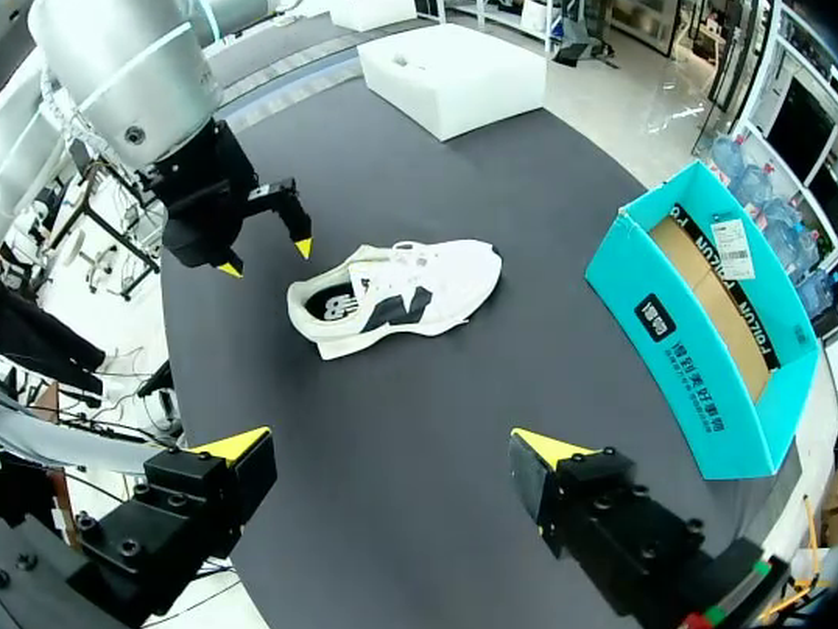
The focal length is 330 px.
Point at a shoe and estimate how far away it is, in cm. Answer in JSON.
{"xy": [391, 295], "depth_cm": 38.6}
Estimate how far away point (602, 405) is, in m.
0.36
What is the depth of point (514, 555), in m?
0.31
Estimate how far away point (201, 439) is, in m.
0.44
